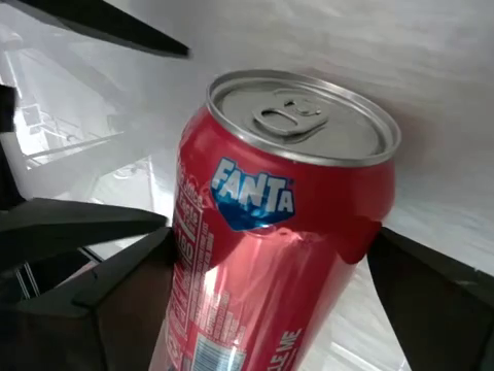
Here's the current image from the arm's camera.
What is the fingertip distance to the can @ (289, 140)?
4.2 centimeters.
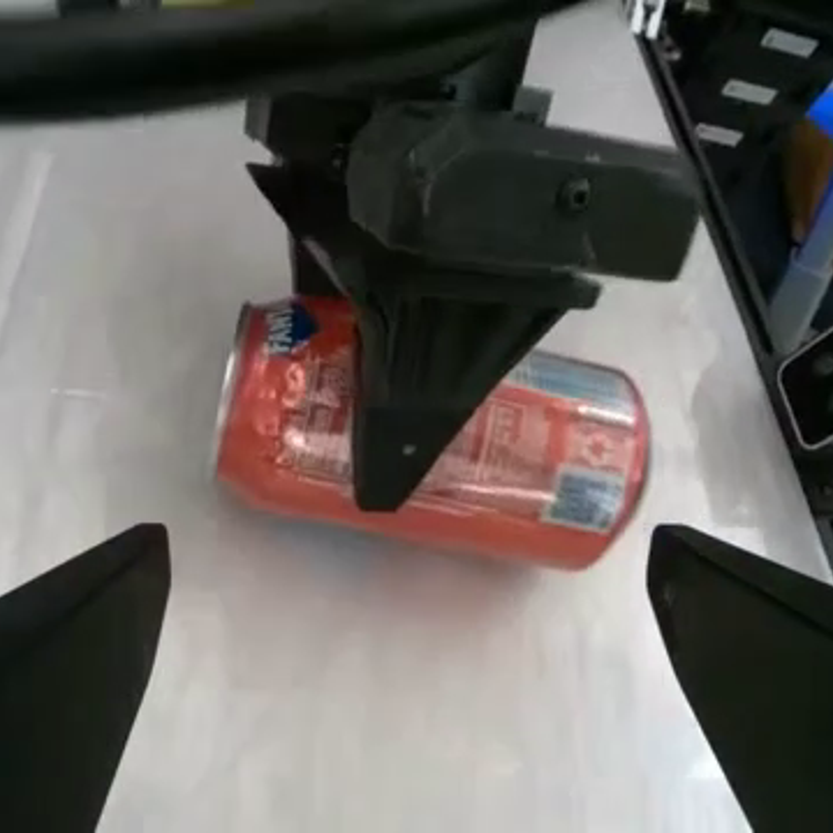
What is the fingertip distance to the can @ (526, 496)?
8.9 centimeters.
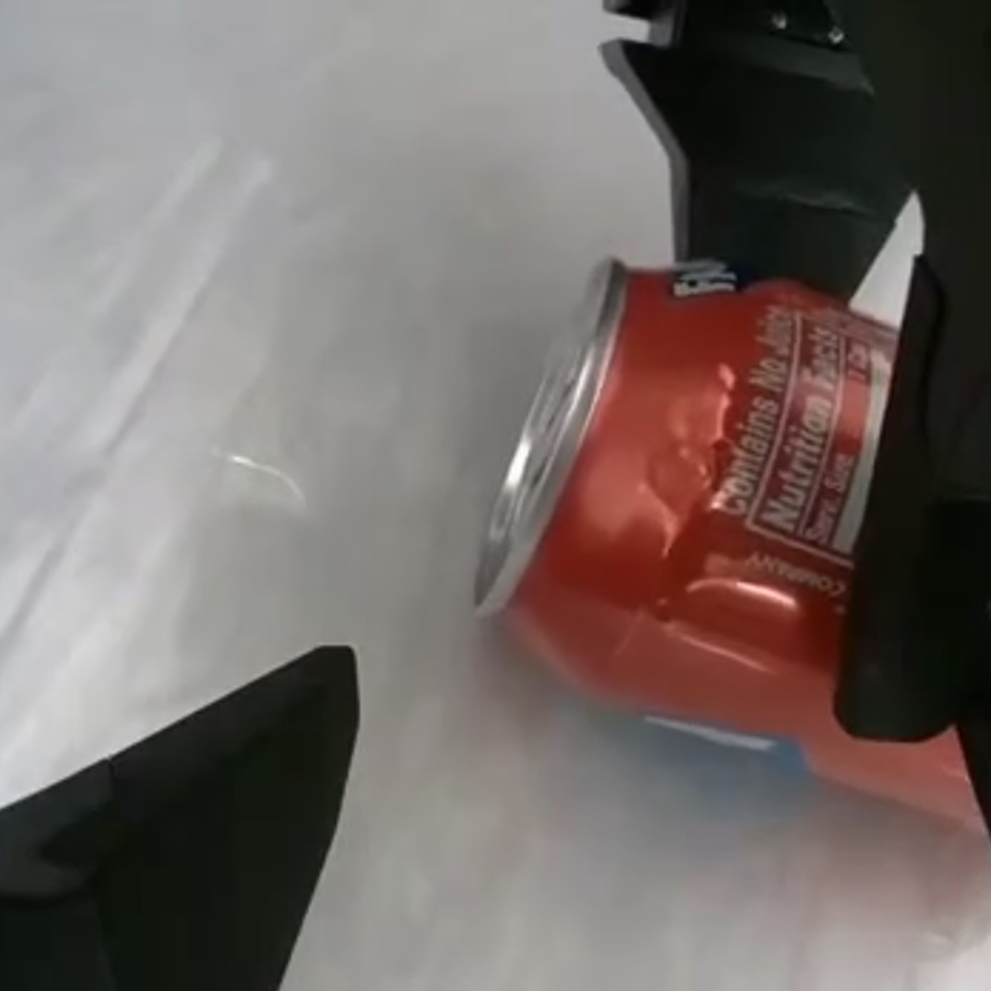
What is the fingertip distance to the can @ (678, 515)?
2.1 centimeters.
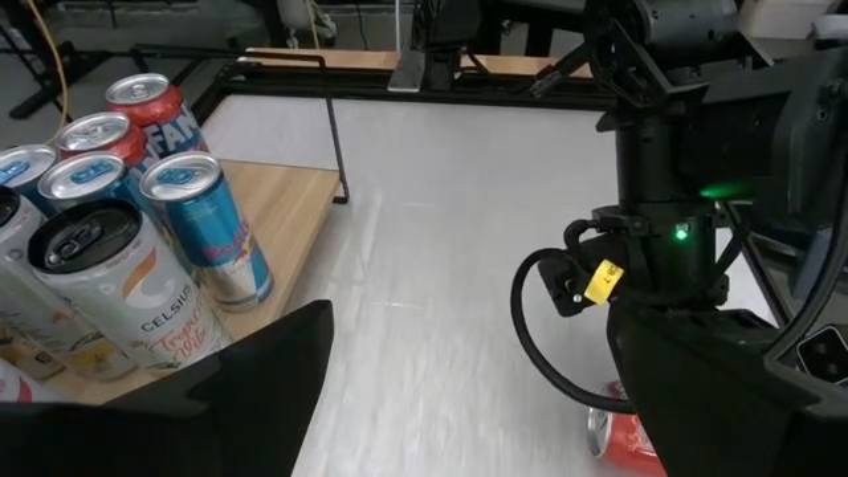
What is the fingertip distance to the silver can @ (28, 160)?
36.1 centimeters.
